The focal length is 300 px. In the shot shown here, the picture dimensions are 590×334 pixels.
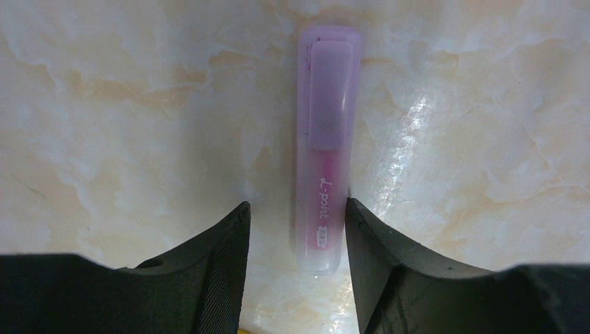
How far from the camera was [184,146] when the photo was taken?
13.8cm

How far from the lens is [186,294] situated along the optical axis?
0.061 meters

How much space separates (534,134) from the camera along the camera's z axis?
5.40 inches

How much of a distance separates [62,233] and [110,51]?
0.342 ft

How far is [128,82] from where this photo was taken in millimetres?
125

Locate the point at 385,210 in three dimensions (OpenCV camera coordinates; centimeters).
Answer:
(4.4, 2.2, 15.5)

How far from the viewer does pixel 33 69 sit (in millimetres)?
122

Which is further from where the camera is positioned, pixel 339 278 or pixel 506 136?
pixel 339 278

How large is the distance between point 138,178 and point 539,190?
0.655 feet

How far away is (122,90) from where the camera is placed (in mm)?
126

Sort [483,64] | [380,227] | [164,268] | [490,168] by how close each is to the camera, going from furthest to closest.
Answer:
1. [490,168]
2. [483,64]
3. [380,227]
4. [164,268]

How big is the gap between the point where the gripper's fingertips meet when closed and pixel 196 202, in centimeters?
5.2

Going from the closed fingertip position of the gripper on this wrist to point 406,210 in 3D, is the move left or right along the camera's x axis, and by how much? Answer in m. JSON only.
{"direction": "right", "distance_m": 0.055}

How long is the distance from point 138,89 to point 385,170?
0.116 meters

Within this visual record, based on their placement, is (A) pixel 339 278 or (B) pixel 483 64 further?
(A) pixel 339 278

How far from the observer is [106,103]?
12.9 cm

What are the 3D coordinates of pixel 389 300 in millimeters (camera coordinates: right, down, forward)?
(22, 33, 74)

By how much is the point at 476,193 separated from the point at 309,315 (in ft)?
0.399

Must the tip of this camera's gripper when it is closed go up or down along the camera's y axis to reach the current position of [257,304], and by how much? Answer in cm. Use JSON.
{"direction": "down", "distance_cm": 6.5}

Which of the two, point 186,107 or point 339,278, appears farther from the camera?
point 339,278

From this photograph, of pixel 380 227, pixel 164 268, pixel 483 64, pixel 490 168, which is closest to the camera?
pixel 164 268

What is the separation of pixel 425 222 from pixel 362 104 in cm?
7.4

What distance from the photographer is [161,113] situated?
131 millimetres

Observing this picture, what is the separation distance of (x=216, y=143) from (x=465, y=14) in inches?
4.54

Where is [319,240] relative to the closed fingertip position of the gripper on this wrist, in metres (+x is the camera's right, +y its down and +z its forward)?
(0.010, 0.019, 0.006)

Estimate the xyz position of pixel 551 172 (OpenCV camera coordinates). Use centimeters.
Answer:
(12.4, 0.3, 14.6)

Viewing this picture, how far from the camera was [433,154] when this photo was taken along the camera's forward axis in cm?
14.1
